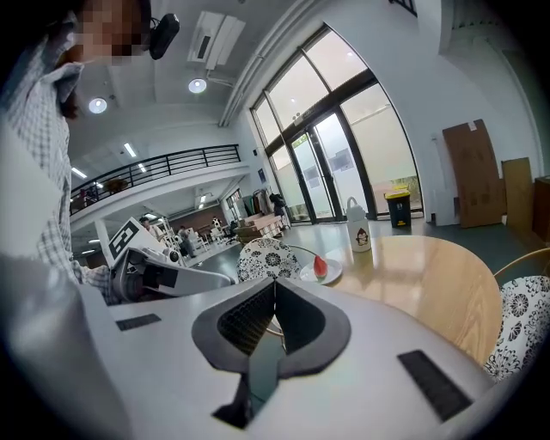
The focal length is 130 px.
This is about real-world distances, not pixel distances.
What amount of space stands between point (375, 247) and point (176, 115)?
5.992m

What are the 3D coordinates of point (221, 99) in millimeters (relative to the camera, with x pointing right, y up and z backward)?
(-2009, 4417, -3725)

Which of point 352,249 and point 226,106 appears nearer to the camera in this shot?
point 352,249

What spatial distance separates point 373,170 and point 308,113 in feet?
6.192

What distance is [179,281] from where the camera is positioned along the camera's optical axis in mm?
101

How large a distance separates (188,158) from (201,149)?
1.805 ft

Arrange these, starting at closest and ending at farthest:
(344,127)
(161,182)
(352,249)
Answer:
(352,249) → (344,127) → (161,182)

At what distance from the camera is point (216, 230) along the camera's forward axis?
547.5cm

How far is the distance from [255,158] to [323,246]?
342.4 cm

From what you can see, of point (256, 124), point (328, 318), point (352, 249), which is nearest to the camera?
point (328, 318)

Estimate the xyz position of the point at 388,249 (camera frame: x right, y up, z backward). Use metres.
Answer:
(0.413, -0.122, -0.379)

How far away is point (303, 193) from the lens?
342.9 cm

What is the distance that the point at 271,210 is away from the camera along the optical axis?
3.692 m

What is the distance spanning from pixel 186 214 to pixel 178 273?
641.1 centimetres

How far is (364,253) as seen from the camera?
1.387 feet

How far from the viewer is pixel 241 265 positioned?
62.5 cm

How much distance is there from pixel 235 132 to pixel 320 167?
12.427 ft

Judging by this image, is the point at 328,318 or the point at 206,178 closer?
the point at 328,318

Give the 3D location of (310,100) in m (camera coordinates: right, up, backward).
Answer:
(0.814, 2.618, -2.305)

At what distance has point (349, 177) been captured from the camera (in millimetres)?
2408

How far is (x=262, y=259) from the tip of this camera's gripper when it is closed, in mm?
660

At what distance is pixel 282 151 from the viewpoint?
3.599 metres

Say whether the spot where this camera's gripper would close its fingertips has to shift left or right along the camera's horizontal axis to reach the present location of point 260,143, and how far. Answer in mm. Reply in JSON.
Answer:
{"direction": "left", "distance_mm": 440}

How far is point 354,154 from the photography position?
83.70 inches

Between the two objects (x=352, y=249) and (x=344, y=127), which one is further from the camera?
(x=344, y=127)

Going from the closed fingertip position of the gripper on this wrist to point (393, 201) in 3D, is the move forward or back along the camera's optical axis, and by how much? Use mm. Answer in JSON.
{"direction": "forward", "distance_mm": 1430}

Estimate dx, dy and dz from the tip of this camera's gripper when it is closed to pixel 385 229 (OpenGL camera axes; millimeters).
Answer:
(1841, -175, -1662)
